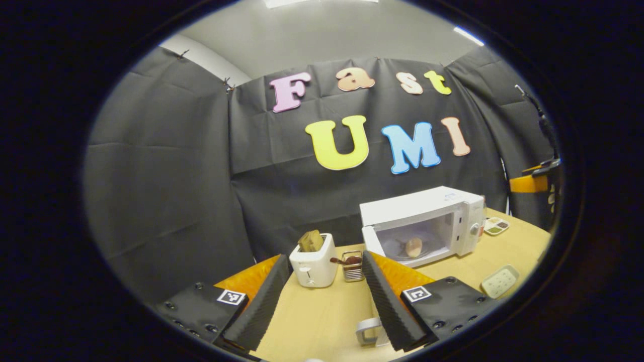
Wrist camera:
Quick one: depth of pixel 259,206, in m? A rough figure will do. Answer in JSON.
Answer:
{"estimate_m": 0.85}
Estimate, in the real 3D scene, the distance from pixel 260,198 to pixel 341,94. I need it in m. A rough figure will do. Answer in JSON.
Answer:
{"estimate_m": 0.92}
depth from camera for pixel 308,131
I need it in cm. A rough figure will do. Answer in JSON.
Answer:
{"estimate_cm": 89}
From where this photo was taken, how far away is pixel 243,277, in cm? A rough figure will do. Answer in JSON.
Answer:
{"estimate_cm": 9}
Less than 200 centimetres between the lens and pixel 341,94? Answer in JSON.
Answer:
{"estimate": true}
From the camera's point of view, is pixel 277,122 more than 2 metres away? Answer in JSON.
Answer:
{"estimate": false}
